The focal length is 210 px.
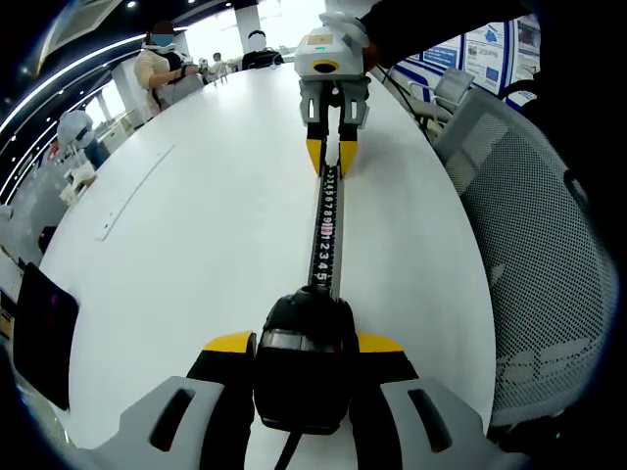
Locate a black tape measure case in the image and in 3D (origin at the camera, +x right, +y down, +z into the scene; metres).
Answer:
[306, 355], at (-0.001, 0.045, 0.071)

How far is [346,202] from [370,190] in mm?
39

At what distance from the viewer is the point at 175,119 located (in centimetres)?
59.2

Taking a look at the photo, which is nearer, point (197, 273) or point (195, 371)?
point (195, 371)

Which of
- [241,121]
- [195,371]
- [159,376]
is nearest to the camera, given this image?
[195,371]

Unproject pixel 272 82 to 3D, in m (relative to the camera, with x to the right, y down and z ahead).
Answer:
(-0.160, -0.688, 0.718)

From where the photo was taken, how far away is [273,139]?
348 mm

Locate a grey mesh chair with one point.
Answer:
(549,255)

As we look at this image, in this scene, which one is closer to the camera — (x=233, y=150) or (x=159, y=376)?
(x=159, y=376)

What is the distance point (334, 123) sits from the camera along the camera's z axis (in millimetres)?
371

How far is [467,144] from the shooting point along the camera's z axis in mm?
250

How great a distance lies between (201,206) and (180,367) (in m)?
0.206

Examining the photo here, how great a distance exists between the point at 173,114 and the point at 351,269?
102.1 cm

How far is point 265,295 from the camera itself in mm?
180

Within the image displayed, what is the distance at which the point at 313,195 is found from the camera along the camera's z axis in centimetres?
25.0

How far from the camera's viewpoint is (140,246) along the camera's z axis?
226 millimetres

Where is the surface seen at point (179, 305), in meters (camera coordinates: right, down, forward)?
(-0.132, 0.068, 0.176)

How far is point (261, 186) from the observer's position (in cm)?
26.8

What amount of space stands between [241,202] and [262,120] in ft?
0.913
